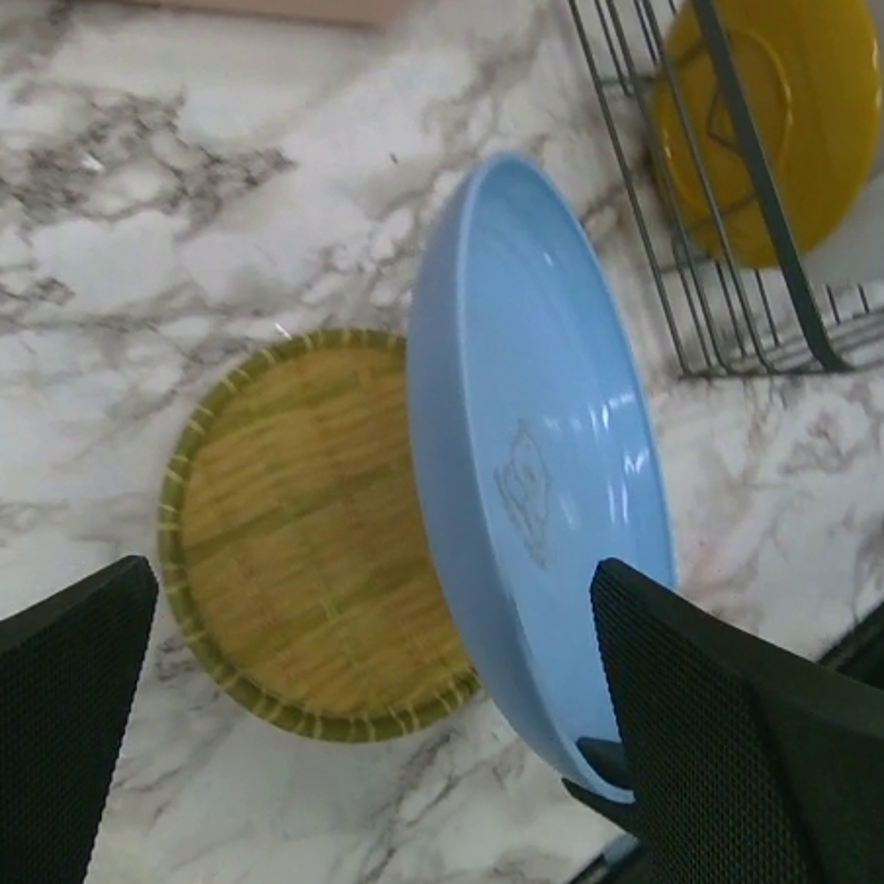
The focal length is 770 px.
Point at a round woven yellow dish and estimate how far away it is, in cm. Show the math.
Pixel: (302, 581)
Edge pixels: (260, 352), (344, 740)
Size in the image = sqrt((344 - 260)**2 + (740 - 352)**2) = 397 px
Actual size ~ 16.5 cm
Depth = focal length * actual size / size in the image = 770 * 16.5 / 397 = 32.0 cm
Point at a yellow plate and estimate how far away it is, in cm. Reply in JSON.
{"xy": [804, 53], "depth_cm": 33.5}
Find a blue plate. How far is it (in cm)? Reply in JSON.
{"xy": [540, 484], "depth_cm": 26.4}
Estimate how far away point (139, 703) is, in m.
0.31
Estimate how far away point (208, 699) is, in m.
0.32
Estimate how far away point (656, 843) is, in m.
0.11
